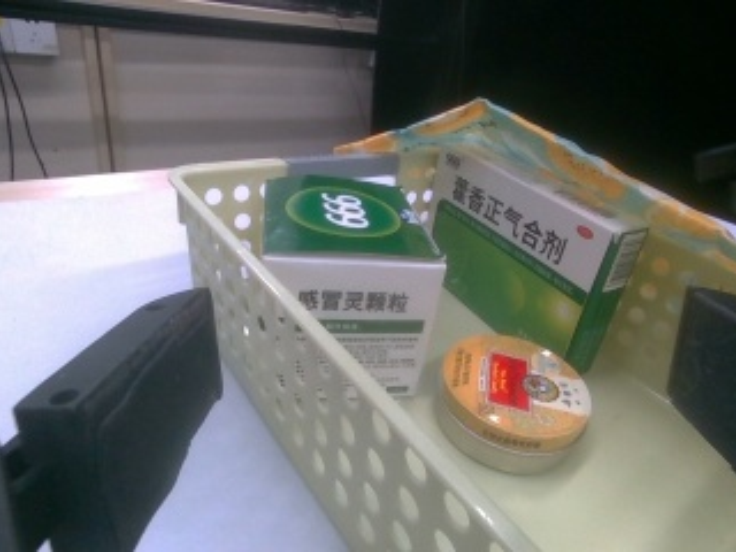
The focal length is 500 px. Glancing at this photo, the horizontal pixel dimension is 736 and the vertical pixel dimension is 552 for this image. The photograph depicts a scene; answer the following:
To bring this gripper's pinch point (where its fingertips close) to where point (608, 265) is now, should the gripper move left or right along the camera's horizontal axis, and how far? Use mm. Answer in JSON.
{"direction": "right", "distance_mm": 99}

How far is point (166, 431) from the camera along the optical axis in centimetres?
7.4

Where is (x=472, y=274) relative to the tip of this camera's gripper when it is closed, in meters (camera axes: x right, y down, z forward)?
(0.051, -0.008, 0.203)

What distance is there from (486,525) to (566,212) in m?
0.183

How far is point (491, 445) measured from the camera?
0.208 m

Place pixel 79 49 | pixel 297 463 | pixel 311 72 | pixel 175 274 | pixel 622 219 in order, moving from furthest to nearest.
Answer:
pixel 311 72, pixel 79 49, pixel 175 274, pixel 622 219, pixel 297 463

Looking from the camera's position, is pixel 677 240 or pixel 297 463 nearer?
pixel 297 463

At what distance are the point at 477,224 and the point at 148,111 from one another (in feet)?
4.685

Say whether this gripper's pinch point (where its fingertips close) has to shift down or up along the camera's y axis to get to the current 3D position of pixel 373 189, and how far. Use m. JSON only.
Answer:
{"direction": "up", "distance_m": 0.054}

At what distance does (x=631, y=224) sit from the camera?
9.20 inches

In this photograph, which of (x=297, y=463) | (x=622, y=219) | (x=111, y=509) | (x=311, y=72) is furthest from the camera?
(x=311, y=72)

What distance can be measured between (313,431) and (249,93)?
63.39 inches

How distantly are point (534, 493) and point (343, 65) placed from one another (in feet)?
5.811

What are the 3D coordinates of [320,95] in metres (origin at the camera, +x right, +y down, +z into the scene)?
(-0.164, -0.635, 1.764)

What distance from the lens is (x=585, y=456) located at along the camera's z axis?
0.739 feet

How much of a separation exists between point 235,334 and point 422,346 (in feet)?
0.276

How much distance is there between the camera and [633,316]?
0.272m

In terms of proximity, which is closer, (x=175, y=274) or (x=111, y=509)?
(x=111, y=509)

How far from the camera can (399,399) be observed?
0.245 m

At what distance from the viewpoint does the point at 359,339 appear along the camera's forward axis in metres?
0.221

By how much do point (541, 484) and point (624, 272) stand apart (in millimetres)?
111

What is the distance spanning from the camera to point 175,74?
1.463m

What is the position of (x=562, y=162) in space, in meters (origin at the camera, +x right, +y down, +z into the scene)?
(0.106, -0.062, 0.266)

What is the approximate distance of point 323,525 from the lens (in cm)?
18.8

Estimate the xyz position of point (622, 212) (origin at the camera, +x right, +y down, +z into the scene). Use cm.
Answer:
(12.7, -3.2, 24.3)

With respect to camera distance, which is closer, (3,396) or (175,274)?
(3,396)

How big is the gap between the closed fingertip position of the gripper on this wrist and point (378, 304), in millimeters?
102
